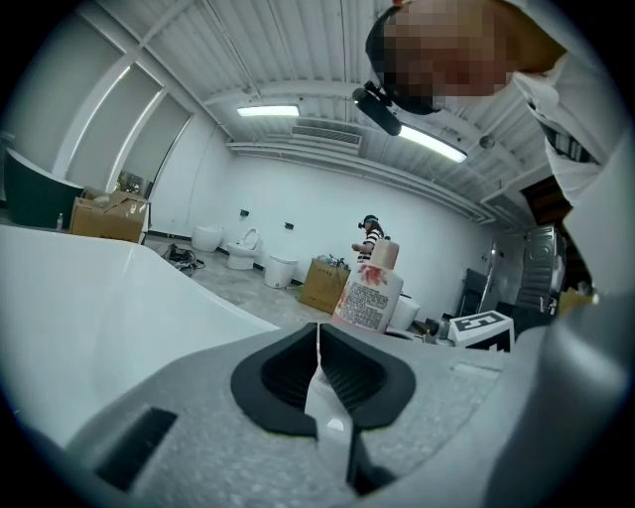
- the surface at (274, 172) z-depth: 10.6 ft
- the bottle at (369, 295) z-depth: 0.6 ft
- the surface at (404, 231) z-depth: 9.1 ft
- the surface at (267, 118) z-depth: 7.8 ft
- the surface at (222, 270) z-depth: 7.3 ft
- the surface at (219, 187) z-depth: 11.3 ft
